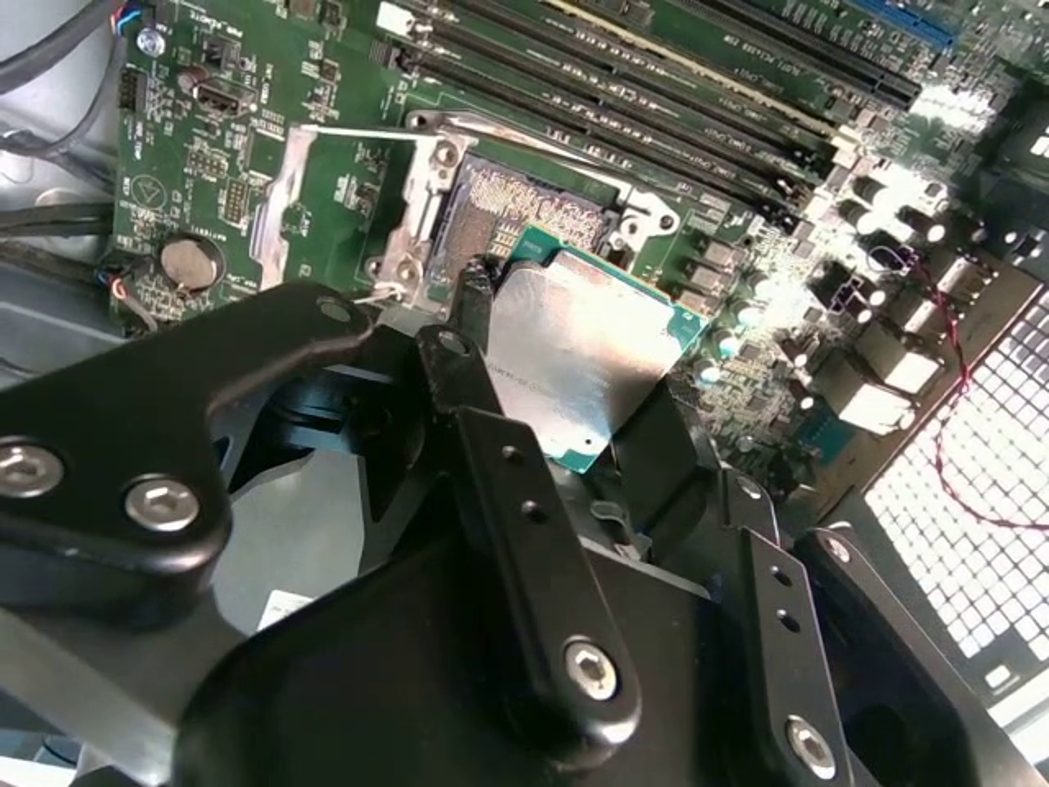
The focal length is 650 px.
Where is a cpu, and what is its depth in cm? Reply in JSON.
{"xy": [577, 348], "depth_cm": 14.4}
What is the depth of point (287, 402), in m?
0.103
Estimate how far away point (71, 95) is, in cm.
22.9
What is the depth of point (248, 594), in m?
0.191
